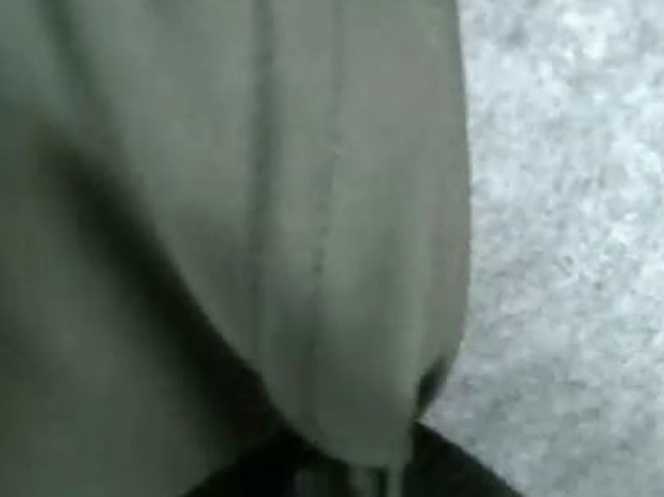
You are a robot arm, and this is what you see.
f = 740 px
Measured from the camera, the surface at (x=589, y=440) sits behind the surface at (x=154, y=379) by 3.6 cm.
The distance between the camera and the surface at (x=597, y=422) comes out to 13.3 cm.
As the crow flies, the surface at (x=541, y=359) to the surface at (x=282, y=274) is 5.3 cm.
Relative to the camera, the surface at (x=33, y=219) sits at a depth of 8.5 cm.
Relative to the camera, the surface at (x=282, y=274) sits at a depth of 9.3 cm.
